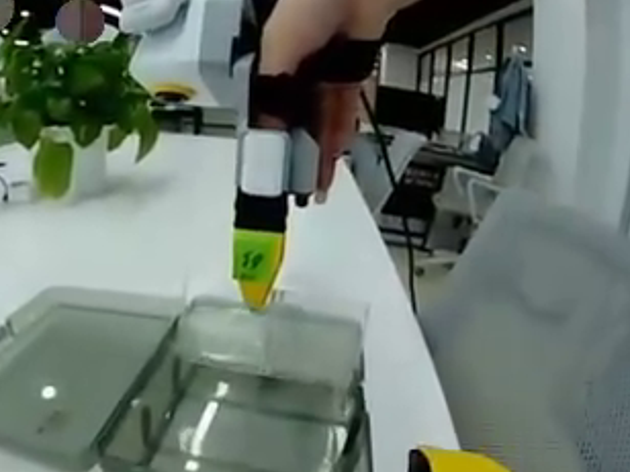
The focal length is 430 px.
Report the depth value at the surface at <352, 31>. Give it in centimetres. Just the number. 22.7
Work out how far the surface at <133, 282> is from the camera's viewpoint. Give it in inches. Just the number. 15.5
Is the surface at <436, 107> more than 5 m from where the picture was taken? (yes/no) no
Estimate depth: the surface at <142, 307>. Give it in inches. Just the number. 11.5
